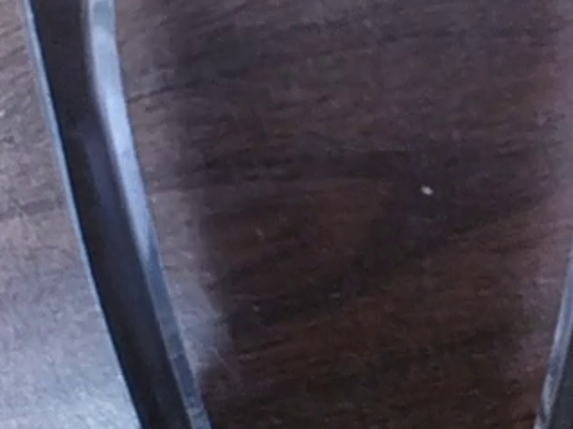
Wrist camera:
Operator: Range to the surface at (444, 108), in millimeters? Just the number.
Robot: 88
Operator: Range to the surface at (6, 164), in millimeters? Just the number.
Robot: 103
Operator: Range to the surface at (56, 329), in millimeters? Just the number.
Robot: 107
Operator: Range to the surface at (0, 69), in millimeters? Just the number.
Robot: 100
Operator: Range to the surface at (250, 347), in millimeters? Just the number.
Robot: 101
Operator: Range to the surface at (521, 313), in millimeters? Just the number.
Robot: 91
